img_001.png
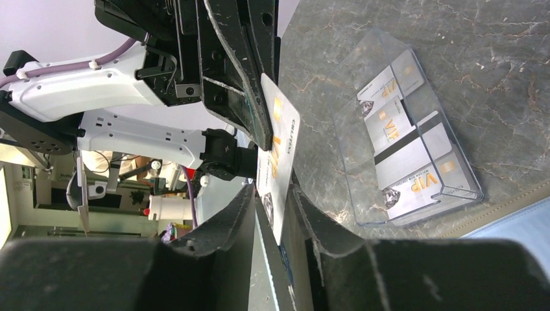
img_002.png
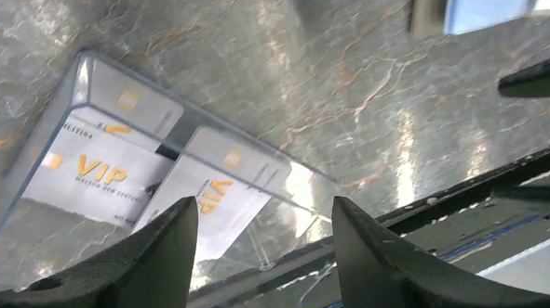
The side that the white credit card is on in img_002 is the left.
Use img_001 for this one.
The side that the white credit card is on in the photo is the right.
